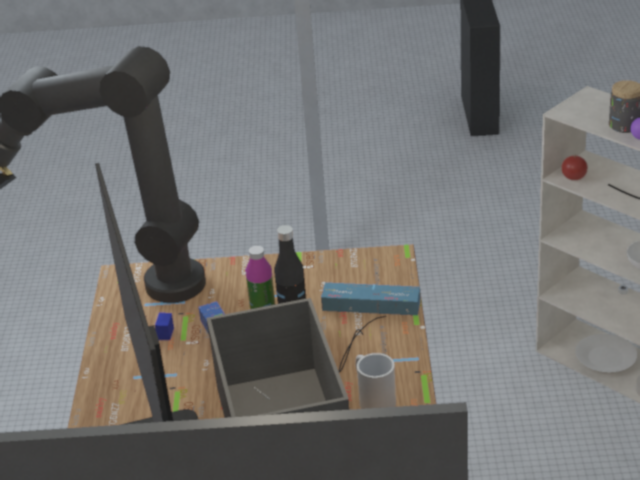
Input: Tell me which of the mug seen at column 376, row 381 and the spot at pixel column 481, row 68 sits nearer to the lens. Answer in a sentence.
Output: In the comparison between the mug seen at column 376, row 381 and the spot at pixel column 481, row 68, the closer to the camera is the mug seen at column 376, row 381.
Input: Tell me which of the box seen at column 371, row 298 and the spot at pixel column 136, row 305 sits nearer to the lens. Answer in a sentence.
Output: In the comparison between the box seen at column 371, row 298 and the spot at pixel column 136, row 305, the closer to the camera is the spot at pixel column 136, row 305.
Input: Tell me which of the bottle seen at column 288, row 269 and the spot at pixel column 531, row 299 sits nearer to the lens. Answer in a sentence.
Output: In the comparison between the bottle seen at column 288, row 269 and the spot at pixel column 531, row 299, the closer to the camera is the bottle seen at column 288, row 269.
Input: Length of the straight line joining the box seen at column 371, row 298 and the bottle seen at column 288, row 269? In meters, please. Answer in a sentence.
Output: The Euclidean distance from the box seen at column 371, row 298 to the bottle seen at column 288, row 269 measures 0.20 m.
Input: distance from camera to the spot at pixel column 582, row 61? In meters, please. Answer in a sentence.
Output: The spot at pixel column 582, row 61 lies at roughly 5.32 m from the camera.
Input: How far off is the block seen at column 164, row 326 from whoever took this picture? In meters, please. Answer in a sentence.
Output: The estimated depth of the block seen at column 164, row 326 from the camera is 2.61 m.
